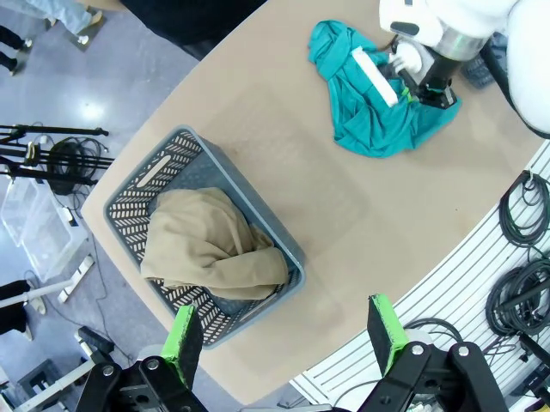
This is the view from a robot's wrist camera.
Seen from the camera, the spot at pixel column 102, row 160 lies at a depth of 1360 mm.
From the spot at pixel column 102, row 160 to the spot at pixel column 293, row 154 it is 1205 mm.
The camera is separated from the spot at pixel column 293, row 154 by 546 mm.
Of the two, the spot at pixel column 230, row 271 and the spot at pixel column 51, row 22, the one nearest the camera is the spot at pixel column 230, row 271.
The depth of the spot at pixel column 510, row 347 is 598 mm.
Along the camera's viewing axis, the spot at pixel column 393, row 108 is 468 mm out.
